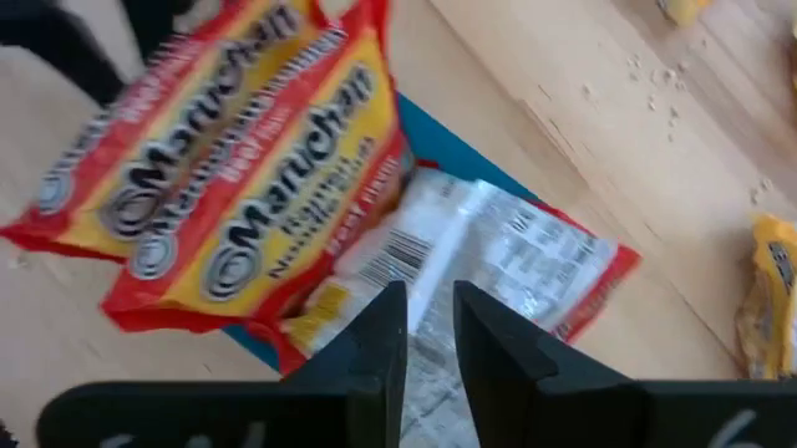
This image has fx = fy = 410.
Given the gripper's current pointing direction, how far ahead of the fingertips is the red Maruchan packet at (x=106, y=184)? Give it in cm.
Close to 1.9 cm.
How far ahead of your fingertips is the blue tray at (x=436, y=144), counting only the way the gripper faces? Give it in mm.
About 153 mm.
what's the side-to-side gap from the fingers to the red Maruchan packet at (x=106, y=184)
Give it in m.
0.096 m left, approximately.
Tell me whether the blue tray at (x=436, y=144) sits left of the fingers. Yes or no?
No.
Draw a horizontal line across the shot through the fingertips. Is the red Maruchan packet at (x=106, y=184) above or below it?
The red Maruchan packet at (x=106, y=184) appears above the fingertips in the shot.
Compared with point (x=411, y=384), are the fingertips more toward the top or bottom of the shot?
The fingertips are closer to the top edge than point (x=411, y=384).
